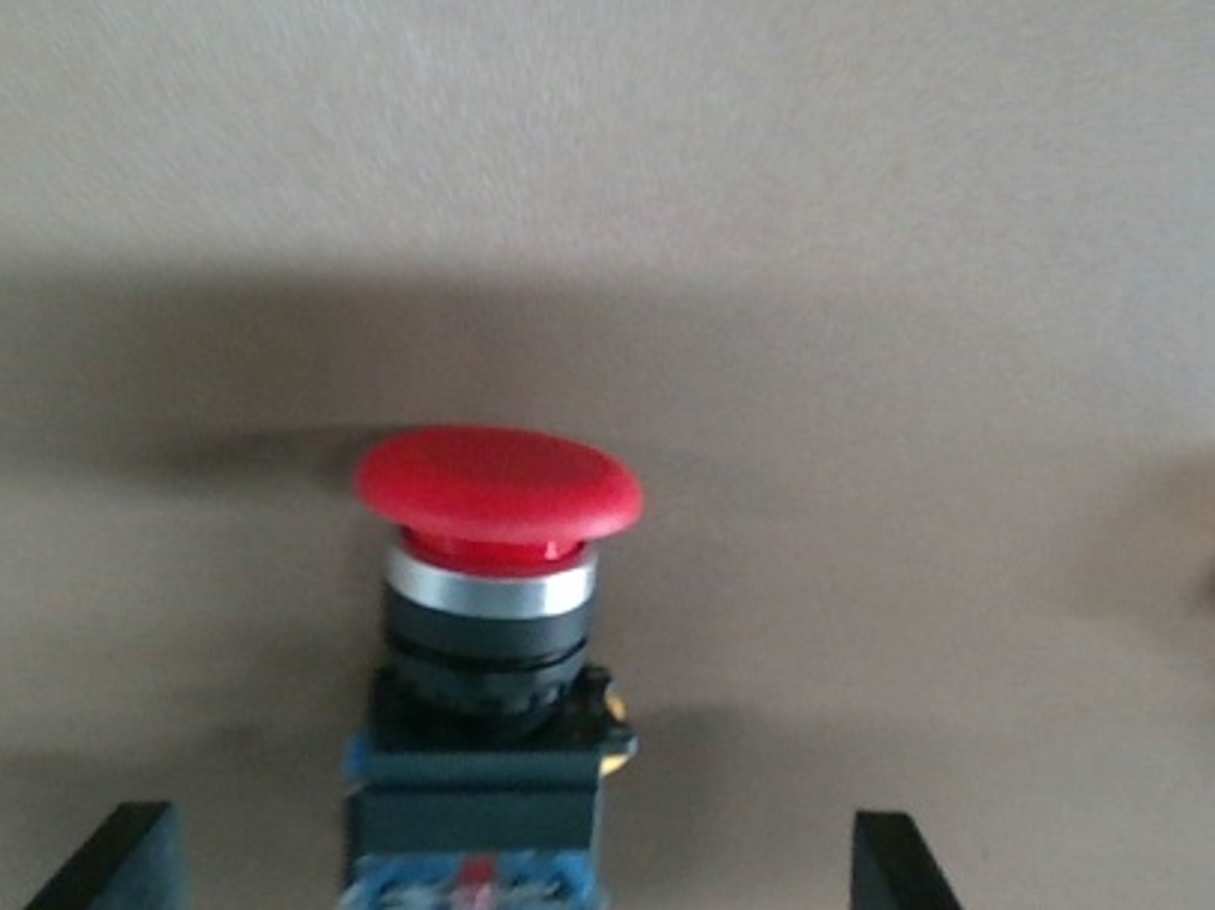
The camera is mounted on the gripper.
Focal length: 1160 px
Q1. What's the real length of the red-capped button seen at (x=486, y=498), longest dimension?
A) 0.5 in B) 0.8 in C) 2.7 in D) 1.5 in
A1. D

